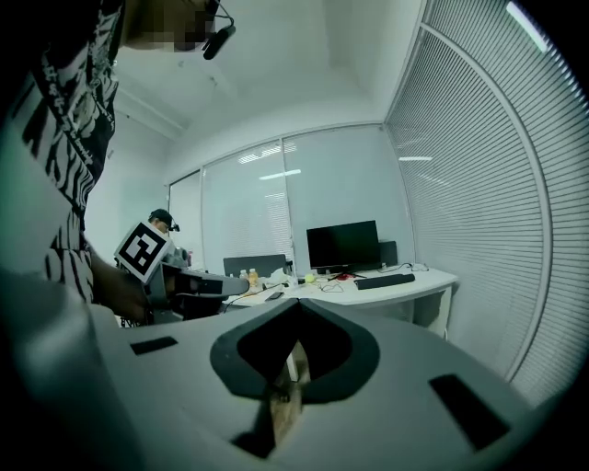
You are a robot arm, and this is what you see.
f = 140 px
### Using depth, how far is the point at (236,111) from the point at (213,267)?
A) 1.3 m
B) 2.4 m
C) 0.7 m
B

### depth of the point at (236,111)
A) 7.4 m
B) 1.7 m
C) 3.6 m
D) 0.8 m
B

### What depth would a depth sensor at the camera report for the point at (358,259)?
A) 2.2 m
B) 1.2 m
B

### Does the point at (213,267) fall at a range of less than 3 m from the camera?
A) No
B) Yes
B

### which is nearer, the point at (288,271) or the point at (280,138)
A) the point at (288,271)
B) the point at (280,138)
A

